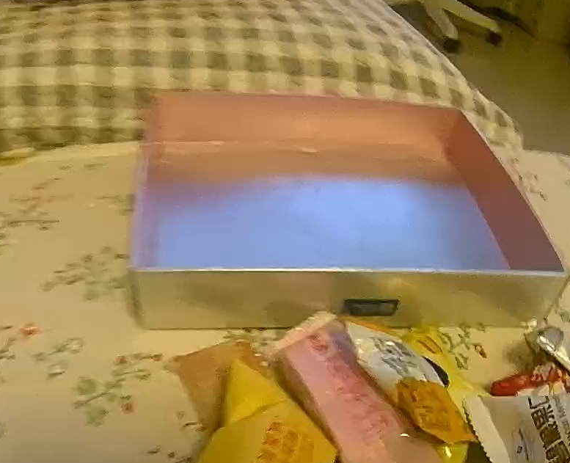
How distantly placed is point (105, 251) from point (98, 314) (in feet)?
0.176

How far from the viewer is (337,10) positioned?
585mm

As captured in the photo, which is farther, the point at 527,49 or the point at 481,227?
the point at 527,49

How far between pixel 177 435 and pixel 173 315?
6.3 cm

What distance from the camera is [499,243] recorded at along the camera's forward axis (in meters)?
0.390

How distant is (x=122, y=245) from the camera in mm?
342

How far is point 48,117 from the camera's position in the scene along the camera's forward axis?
15.65 inches

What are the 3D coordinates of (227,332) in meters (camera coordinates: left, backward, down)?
(0.032, -0.296, 0.055)

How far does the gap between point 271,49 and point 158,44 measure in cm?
9.7

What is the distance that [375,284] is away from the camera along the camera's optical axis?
0.954ft

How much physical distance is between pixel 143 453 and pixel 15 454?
63 millimetres

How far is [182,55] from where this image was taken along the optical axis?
435 millimetres

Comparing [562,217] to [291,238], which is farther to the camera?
[562,217]

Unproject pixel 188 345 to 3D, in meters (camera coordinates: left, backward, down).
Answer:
(0.052, -0.290, 0.062)

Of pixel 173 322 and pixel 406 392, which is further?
pixel 173 322

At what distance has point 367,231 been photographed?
39.5 centimetres

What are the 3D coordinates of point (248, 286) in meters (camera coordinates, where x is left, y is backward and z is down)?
(0.018, -0.274, 0.028)

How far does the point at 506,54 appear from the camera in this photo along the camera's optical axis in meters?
2.102

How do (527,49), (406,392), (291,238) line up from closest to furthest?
1. (406,392)
2. (291,238)
3. (527,49)

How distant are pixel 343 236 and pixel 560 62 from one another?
2181 mm

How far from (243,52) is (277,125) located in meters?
0.074

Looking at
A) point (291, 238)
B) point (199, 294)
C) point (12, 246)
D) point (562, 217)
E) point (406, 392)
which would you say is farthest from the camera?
point (562, 217)

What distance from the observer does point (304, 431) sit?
224 millimetres
